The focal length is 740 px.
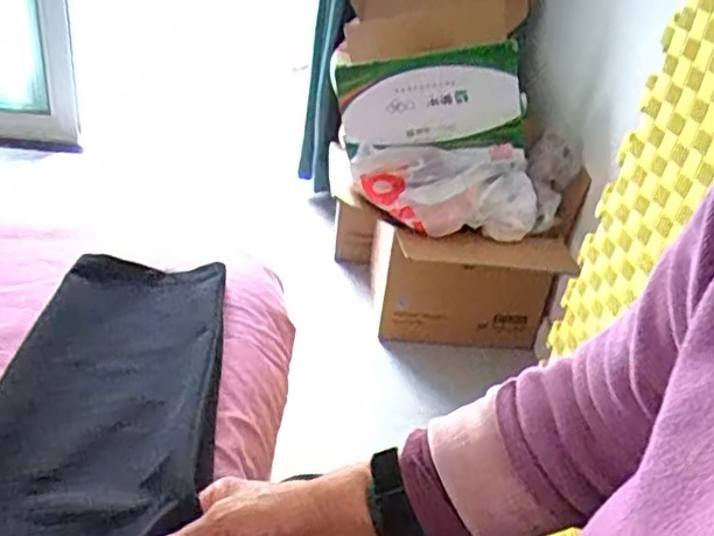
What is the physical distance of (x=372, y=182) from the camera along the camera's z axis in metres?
1.455

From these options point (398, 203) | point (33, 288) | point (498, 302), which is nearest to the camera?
point (33, 288)

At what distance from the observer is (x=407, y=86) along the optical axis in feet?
4.549

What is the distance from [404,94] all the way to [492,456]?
41.70 inches

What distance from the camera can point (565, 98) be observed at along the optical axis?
156.8 centimetres

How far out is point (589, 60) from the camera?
5.047ft

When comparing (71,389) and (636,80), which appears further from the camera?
(636,80)

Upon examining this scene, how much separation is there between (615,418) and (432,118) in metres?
1.089

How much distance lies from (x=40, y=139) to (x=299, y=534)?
2.065 meters

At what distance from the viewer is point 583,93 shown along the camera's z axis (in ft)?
5.056

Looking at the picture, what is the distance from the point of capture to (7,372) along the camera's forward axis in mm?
688

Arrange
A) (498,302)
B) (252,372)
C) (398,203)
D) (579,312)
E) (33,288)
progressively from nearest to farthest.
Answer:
(252,372), (33,288), (579,312), (398,203), (498,302)

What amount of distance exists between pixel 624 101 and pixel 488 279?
46.0 cm

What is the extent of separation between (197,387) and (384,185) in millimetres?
854

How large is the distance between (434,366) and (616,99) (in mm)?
697

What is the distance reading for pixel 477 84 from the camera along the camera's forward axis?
139.1 centimetres

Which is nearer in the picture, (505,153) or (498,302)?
(505,153)

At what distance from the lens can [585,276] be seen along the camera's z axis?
1071 mm

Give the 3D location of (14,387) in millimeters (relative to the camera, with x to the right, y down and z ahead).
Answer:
(-310, 108, 667)

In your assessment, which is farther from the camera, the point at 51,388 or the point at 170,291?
the point at 170,291

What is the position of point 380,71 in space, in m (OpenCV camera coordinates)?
(0.044, -0.366, 1.371)

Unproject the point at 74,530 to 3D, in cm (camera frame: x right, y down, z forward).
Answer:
(-21.3, 19.8, 55.4)

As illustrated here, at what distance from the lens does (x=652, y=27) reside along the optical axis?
150.5 cm
